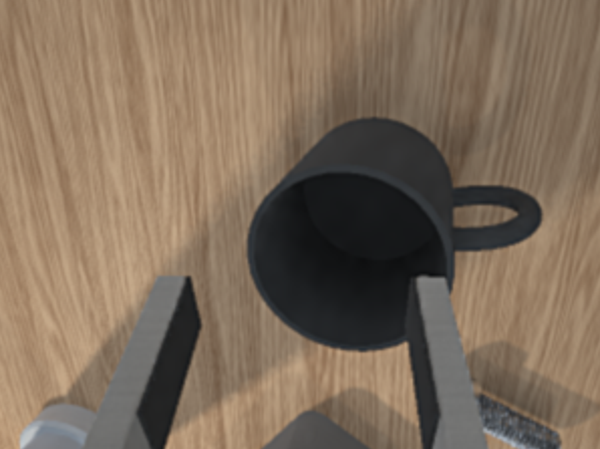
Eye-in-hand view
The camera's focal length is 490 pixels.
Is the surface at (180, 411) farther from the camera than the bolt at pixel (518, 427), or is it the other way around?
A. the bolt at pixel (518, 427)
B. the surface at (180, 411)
B
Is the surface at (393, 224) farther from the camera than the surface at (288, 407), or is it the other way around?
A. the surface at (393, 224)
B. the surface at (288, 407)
B
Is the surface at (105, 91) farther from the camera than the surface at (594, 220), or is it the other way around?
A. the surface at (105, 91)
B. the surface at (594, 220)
A
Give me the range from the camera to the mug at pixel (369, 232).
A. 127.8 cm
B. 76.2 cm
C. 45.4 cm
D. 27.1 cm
D
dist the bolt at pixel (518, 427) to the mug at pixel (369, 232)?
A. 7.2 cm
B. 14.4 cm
B
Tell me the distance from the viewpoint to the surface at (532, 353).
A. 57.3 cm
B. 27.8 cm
B
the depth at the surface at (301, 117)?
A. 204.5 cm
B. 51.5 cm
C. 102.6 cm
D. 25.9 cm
D
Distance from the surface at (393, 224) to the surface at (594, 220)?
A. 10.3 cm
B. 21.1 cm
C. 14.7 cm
A
